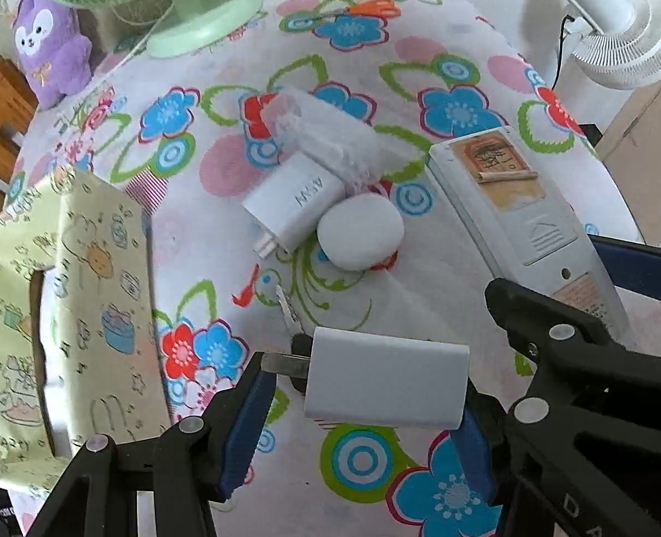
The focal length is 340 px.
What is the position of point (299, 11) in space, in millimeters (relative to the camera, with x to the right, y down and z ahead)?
(-46, -328, 338)

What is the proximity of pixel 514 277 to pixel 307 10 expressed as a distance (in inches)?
16.36

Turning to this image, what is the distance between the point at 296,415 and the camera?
19.6 centimetres

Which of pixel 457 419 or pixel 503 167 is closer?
pixel 457 419

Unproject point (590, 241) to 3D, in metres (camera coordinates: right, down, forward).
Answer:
(0.104, -0.011, 0.106)

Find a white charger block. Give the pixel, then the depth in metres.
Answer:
(385, 386), 0.086 metres

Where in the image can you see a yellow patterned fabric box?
[58,306]

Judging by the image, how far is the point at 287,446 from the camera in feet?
0.622

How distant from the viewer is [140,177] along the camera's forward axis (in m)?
0.274

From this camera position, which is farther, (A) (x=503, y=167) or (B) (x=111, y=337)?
(B) (x=111, y=337)

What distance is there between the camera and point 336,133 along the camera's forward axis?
0.202m

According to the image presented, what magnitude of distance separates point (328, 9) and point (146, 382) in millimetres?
440

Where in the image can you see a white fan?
[619, 33]

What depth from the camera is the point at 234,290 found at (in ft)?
0.743

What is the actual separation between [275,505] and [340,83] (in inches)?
13.52

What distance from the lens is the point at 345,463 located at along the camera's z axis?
18.2cm

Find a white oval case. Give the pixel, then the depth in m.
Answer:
(360,232), 0.210 m

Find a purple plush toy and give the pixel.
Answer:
(54,46)

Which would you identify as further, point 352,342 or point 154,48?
point 154,48

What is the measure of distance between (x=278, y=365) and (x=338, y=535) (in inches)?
6.30

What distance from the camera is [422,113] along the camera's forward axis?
25.8cm

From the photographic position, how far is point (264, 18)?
34.1 cm

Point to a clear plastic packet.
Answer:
(327,131)
